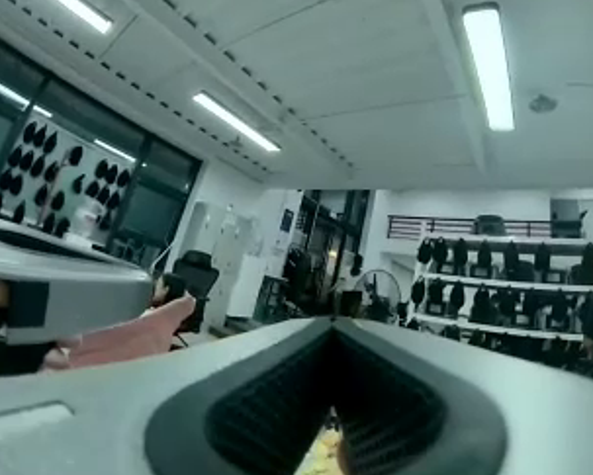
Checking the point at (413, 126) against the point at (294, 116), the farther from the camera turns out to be the point at (294, 116).
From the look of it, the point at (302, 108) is 9.8 feet from the camera.
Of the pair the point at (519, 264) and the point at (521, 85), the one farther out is the point at (519, 264).
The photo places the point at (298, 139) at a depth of 11.1 feet.
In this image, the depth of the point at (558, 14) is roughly 3.4 feet.
